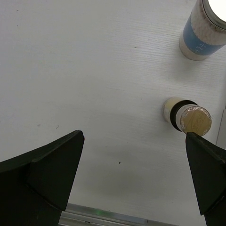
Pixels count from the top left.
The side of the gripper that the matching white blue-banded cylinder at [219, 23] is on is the right.
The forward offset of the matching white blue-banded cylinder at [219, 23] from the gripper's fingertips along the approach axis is 0.084 m.
